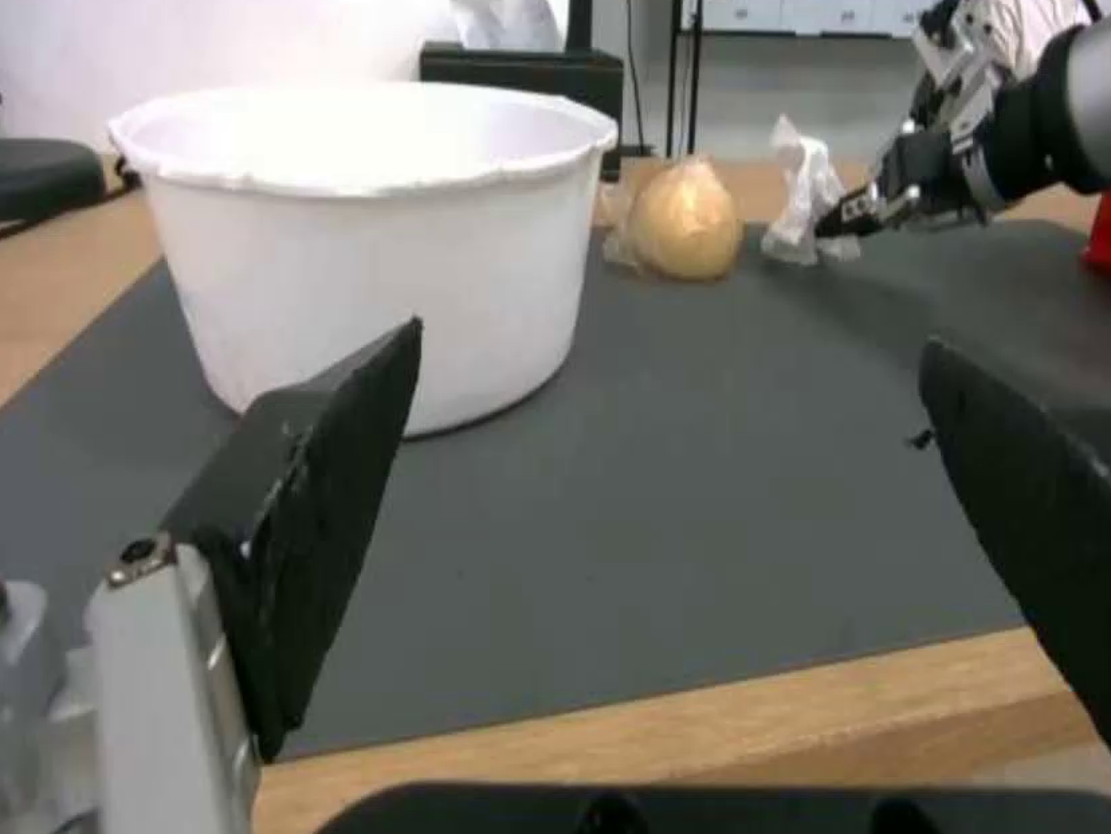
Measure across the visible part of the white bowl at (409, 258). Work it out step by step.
True size ~ 18.5 cm
Opposite edges: (167, 258), (585, 258)
Apparent size = 585 - 167 = 418 px
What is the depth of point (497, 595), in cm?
22.3
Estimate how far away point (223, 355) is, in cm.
28.7
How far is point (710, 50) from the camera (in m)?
2.932
